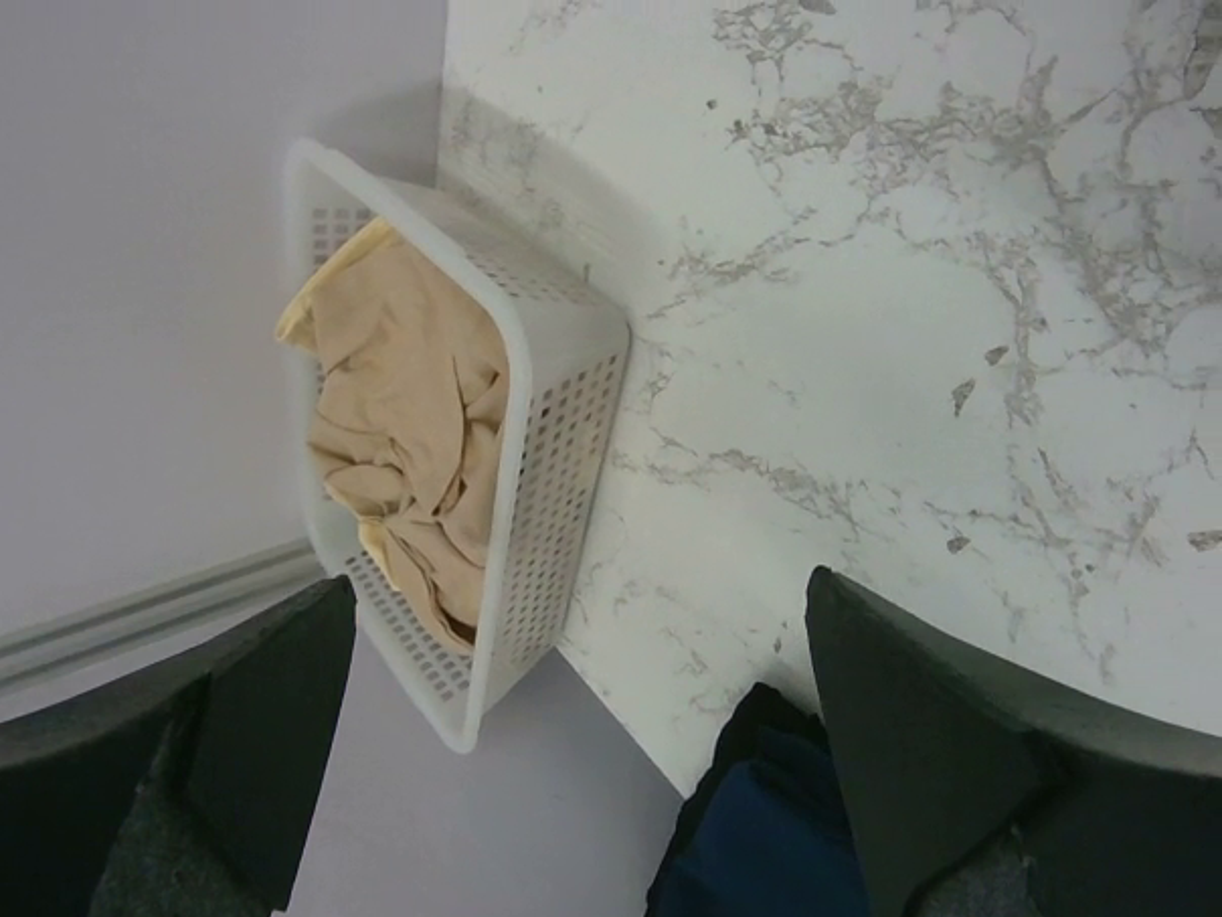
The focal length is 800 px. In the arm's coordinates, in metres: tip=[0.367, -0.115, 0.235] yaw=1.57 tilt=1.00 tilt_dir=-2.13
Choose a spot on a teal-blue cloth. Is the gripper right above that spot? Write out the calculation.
Teal-blue cloth: at (765, 895)
Where the gripper would land: (1091, 384)
Gap right in the picture ≈ -0.067 m
Gap up in the picture ≈ -0.272 m
Picture right, in the arm's axes = (cos(yaw), sin(yaw)) = (cos(1.57), sin(1.57)) = (0.001, 1.000)
Picture up, in the arm's axes = (-sin(yaw), cos(yaw)) = (-1.000, 0.001)
Move = gap right * picture right + gap up * picture up = -0.067 * (0.001, 1.000) + (-0.272) * (-1.000, 0.001) = (0.272, -0.067) m
Target = tip + move = (0.367, -0.115) + (0.272, -0.067) = (0.639, -0.182) m
Distance to move = sqrt(0.272^2 + (-0.067)^2) = 0.280 m
Lined up (within 0.02 m)? 0.280 >= 0.02, so no
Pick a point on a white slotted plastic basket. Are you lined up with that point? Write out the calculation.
White slotted plastic basket: at (563, 335)
Where the gripper would land: (1091, 384)
Gap right in the picture ≈ -0.205 m
Gap up in the picture ≈ -0.010 m, ignoring height (the point only appears above the landing spot because of the viewpoint)
Picture right, in the arm's axes = (cos(yaw), sin(yaw)) = (cos(1.57), sin(1.57)) = (0.001, 1.000)
Picture up, in the arm's axes = (-sin(yaw), cos(yaw)) = (-1.000, 0.001)
Move = gap right * picture right + gap up * picture up = -0.205 * (0.001, 1.000) + (-0.010) * (-1.000, 0.001) = (0.010, -0.205) m
Target = tip + move = (0.367, -0.115) + (0.010, -0.205) = (0.377, -0.320) m
Distance to move = sqrt(0.010^2 + (-0.205)^2) = 0.205 m
Lined up (within 0.02 m)? 0.205 >= 0.02, so no
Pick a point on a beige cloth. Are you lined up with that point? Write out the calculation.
Beige cloth: at (405, 436)
Where the gripper would land: (1091, 384)
Gap right in the picture ≈ -0.379 m
Gap up in the picture ≈ -0.109 m
Picture right, in the arm's axes = (cos(yaw), sin(yaw)) = (cos(1.57), sin(1.57)) = (0.001, 1.000)
Picture up, in the arm's axes = (-sin(yaw), cos(yaw)) = (-1.000, 0.001)
Move = gap right * picture right + gap up * picture up = -0.379 * (0.001, 1.000) + (-0.109) * (-1.000, 0.001) = (0.109, -0.379) m
Target = tip + move = (0.367, -0.115) + (0.109, -0.379) = (0.476, -0.494) m
Distance to move = sqrt(0.109^2 + (-0.379)^2) = 0.394 m
Lined up (within 0.02 m)? 0.394 >= 0.02, so no
